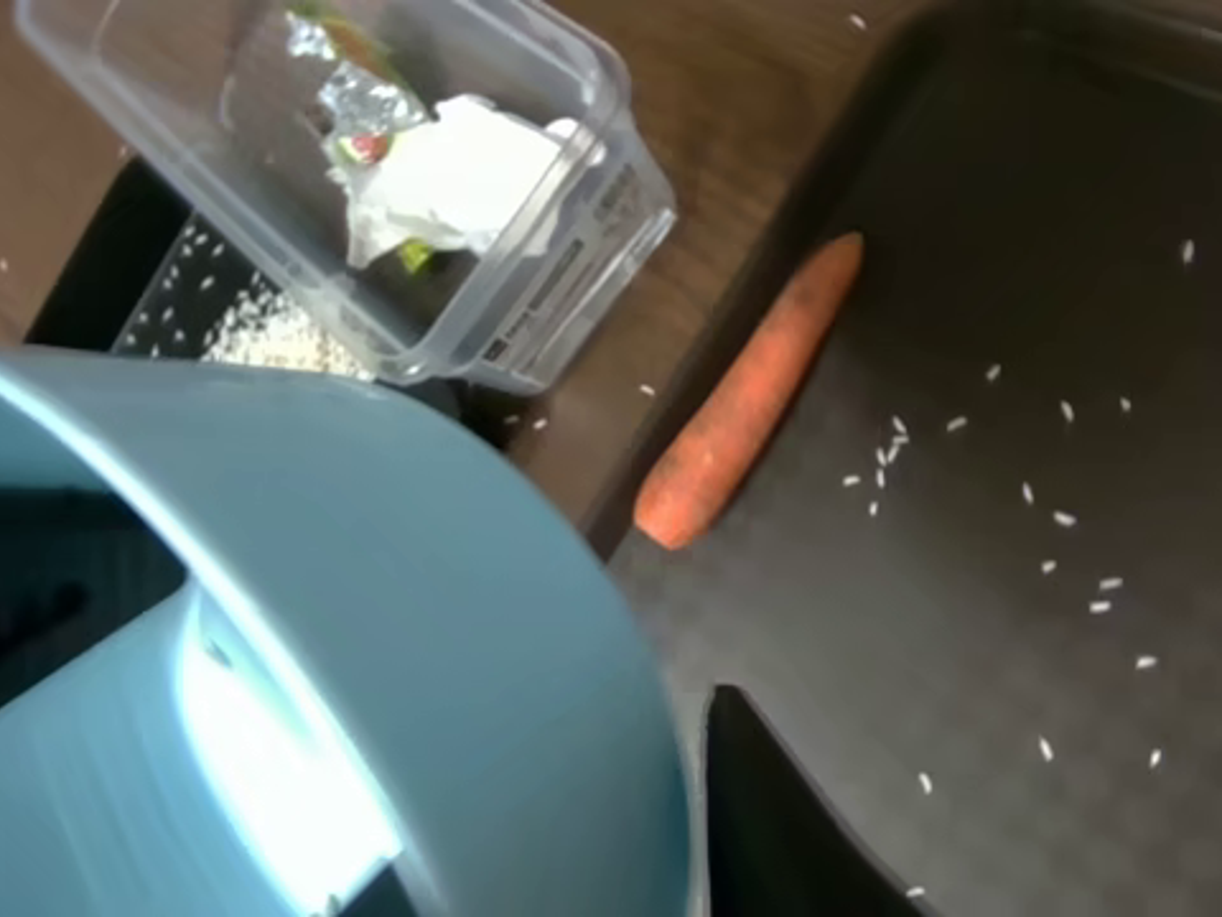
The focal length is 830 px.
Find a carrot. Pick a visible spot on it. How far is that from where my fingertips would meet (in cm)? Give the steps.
Where the fingertips would meet: at (621, 758), depth ≈ 9.5 cm
Carrot: at (691, 485), depth ≈ 30.3 cm
Ahead = object depth − fingertip depth = 30.3 − 9.5 = 20.8 cm
Right of the fingertips ≈ 2.5 cm
Down from the fingertips ≈ -2.4 cm
Total distance = √(ahead² + right² + down²) = √(20.8² + 2.5² + (-2.4)²) = 21.1 cm
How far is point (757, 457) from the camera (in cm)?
32.0
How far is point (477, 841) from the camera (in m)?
0.06
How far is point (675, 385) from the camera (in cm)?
33.8
